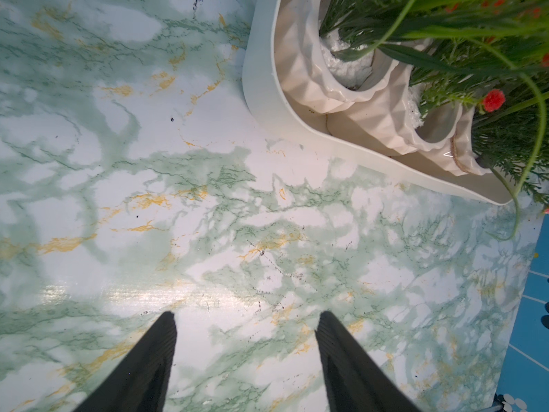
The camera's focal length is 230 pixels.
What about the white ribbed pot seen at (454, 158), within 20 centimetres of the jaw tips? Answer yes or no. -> no
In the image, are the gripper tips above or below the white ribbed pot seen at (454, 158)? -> below
